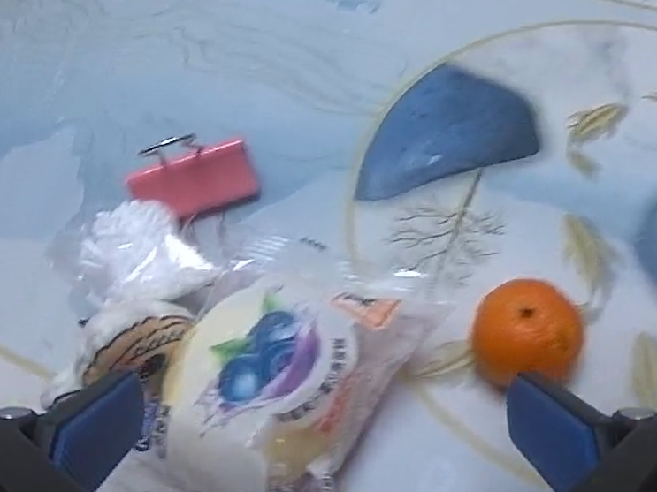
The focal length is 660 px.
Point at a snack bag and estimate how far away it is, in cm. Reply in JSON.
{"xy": [277, 381], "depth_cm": 17.8}
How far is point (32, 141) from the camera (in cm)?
32.6
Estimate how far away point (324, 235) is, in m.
0.26
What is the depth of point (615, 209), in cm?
24.8
